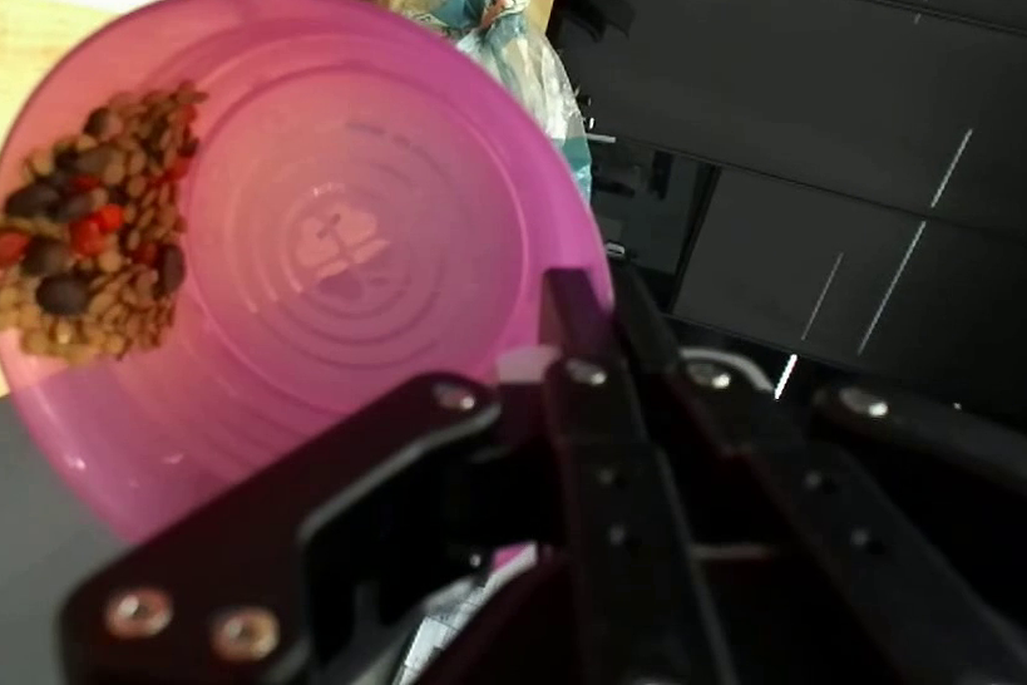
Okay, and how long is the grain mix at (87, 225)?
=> 4.9 cm.
